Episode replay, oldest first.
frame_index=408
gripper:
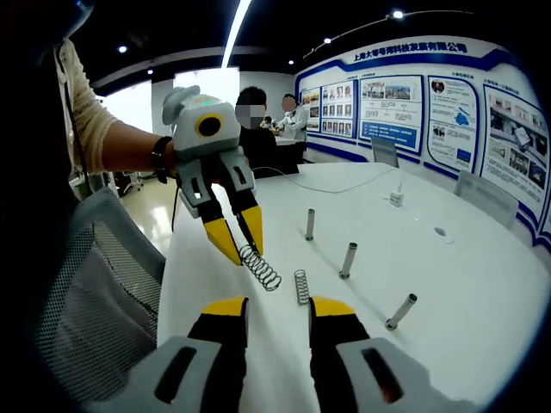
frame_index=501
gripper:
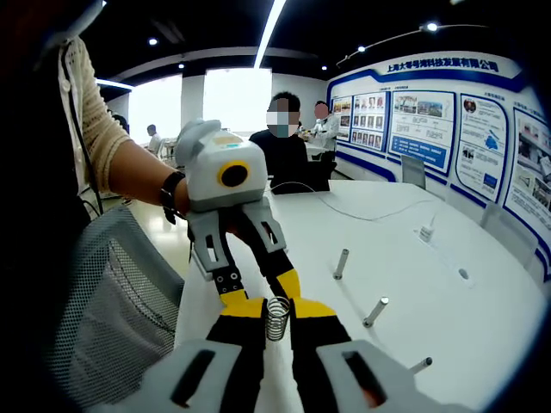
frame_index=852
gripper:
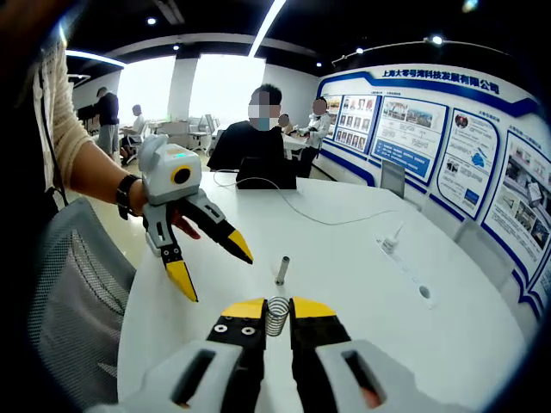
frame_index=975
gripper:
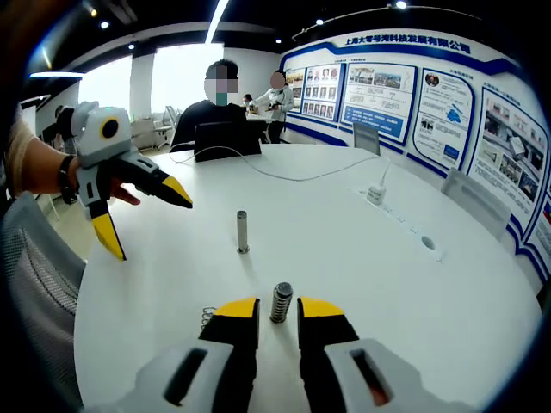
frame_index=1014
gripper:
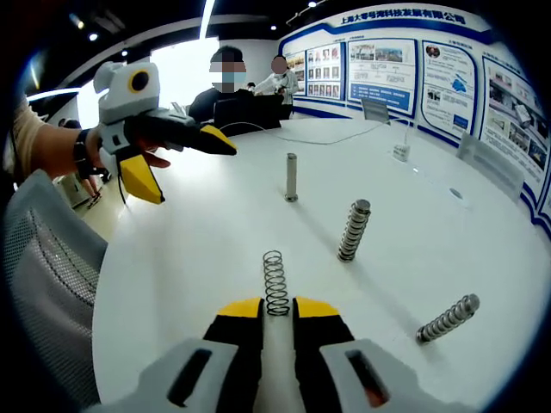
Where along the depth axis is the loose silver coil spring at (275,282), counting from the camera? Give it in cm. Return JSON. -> {"estimate_cm": 13.4}
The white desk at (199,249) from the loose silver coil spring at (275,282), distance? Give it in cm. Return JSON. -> {"estimate_cm": 8.1}
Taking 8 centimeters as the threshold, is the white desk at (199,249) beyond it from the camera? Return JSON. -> {"estimate": true}
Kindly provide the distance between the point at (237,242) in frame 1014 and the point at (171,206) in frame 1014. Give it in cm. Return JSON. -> {"estimate_cm": 12.8}
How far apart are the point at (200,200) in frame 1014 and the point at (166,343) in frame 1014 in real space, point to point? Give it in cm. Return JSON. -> {"estimate_cm": 18.3}
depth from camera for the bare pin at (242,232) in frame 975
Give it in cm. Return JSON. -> {"estimate_cm": 21.1}
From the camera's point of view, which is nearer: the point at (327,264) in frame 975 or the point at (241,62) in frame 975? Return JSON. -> {"estimate": "point at (327,264) in frame 975"}
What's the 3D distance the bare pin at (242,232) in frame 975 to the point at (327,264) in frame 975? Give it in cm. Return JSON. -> {"estimate_cm": 11.6}
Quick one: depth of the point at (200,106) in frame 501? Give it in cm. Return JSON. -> {"estimate_cm": 362.5}
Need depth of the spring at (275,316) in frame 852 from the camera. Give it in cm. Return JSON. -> {"estimate_cm": 10.8}
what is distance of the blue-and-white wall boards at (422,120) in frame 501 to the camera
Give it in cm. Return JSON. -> {"estimate_cm": 158.1}
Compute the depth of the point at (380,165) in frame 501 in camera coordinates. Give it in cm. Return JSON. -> {"estimate_cm": 265.8}
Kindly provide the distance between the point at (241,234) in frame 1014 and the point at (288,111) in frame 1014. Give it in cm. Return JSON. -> {"estimate_cm": 222.9}
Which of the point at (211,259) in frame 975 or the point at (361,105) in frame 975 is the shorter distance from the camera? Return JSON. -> {"estimate": "point at (211,259) in frame 975"}
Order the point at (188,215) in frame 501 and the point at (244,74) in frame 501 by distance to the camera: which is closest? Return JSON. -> {"estimate": "point at (188,215) in frame 501"}
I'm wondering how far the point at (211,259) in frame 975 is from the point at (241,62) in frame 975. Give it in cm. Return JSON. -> {"estimate_cm": 488.0}
